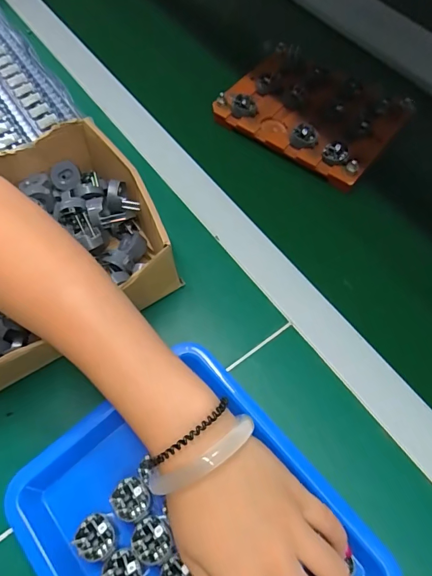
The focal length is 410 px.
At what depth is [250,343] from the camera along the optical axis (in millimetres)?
347

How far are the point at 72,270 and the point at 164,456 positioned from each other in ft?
0.376

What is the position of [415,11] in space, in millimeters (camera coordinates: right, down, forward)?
(332, -460, 678)

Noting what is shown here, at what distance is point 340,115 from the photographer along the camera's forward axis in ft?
1.495

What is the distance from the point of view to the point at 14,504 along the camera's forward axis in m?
0.273

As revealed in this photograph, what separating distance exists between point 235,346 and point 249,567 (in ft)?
0.550

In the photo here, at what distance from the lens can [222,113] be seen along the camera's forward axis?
0.470 meters

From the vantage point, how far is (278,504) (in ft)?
0.719

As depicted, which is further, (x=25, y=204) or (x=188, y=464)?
(x=25, y=204)

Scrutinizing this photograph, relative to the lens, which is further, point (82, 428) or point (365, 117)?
point (365, 117)

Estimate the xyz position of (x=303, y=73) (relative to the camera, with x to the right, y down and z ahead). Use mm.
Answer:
(109, -269, 510)

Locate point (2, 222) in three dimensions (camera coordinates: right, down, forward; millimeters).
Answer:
(-121, -37, 230)

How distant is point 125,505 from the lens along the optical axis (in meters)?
0.285

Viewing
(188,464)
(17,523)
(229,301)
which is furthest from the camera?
(229,301)

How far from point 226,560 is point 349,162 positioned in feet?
1.204

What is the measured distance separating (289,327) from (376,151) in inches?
9.28

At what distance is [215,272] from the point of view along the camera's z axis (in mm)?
383

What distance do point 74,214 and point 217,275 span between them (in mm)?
140

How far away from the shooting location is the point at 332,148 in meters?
0.423

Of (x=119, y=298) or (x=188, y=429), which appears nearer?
(x=188, y=429)

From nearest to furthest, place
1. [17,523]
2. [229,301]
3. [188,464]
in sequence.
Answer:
1. [188,464]
2. [17,523]
3. [229,301]

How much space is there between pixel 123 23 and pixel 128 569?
104.4 cm

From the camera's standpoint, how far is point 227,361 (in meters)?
0.339
